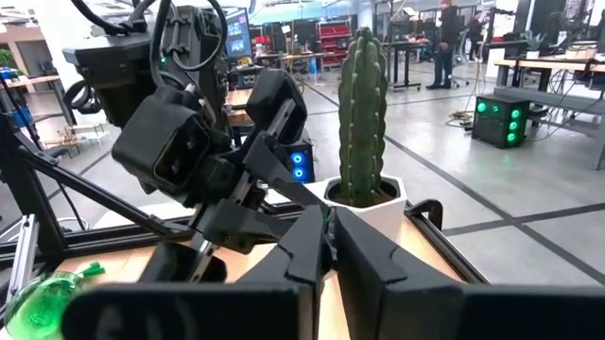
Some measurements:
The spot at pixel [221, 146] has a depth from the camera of 0.2 meters.
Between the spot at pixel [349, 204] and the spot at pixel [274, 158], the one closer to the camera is the spot at pixel [274, 158].
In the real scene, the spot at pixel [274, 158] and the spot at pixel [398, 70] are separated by 6.4 meters, point to point.
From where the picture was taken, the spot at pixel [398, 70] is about 6.0 meters away.
